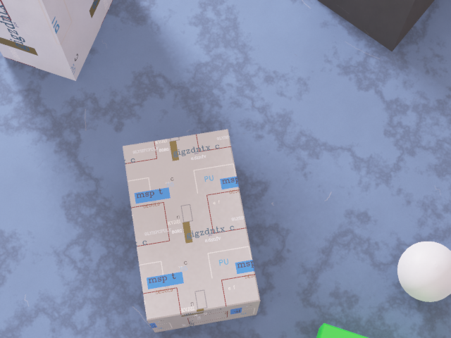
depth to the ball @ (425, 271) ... 21 inches.
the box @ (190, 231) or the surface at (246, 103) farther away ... The surface at (246, 103).
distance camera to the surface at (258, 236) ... 23 inches.
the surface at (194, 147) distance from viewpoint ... 21 inches.
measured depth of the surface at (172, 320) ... 20 inches.
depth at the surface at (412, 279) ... 21 inches.
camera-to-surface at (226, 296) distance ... 20 inches.
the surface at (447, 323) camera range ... 22 inches.
